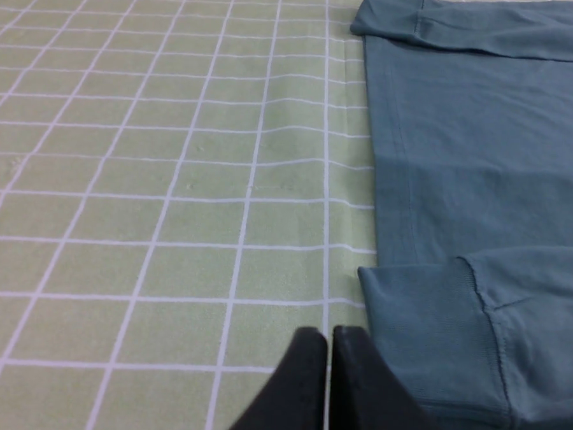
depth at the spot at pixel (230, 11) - 0.567m
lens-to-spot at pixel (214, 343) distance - 0.267m
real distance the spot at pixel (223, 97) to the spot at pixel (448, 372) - 0.276m
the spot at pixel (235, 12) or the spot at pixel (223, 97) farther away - the spot at pixel (235, 12)
